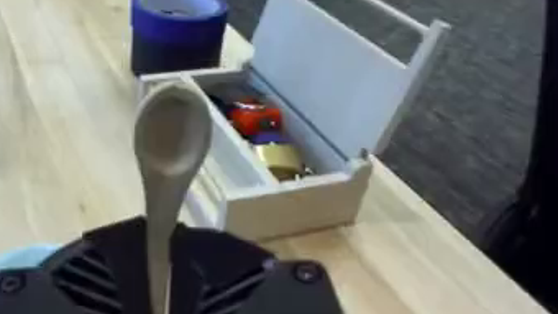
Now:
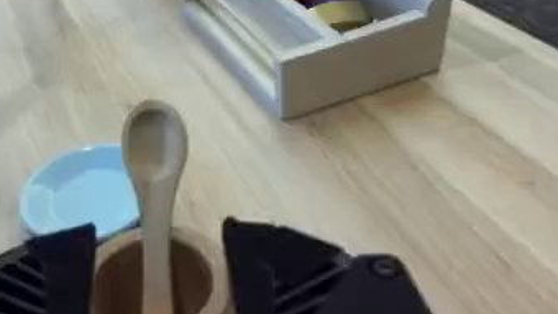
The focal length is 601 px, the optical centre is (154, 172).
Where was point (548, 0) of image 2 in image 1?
[440, 131]
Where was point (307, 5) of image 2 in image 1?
[251, 143]
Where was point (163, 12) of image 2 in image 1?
[120, 115]
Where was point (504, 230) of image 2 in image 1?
out of view
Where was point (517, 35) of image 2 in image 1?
[418, 201]
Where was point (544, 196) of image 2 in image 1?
out of view
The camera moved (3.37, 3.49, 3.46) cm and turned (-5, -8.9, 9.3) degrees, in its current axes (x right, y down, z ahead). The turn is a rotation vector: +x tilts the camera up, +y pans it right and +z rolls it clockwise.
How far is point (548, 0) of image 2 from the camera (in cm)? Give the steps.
Match in image 1: (440, 131)
Lens distortion: small
With the camera's turn undone = (440, 131) rotated by (5, 8.9, -9.3) degrees = (553, 13)
Disparity in y = 13 - 0 = 13 px
Pixels from centre = 13 - 172 = -159 px
Depth = (focal length * move down - pixels from centre * move ahead) / disparity = (601 * 3.49 - (-159) * 3.46) / 13 = (2097.49 - (-550.14)) / 13 = 2647.63 / 13 = 203.7 cm
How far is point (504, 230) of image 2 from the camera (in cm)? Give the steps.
Match in image 1: out of view, so can't triangulate
Depth by eye ~ 27.5 cm
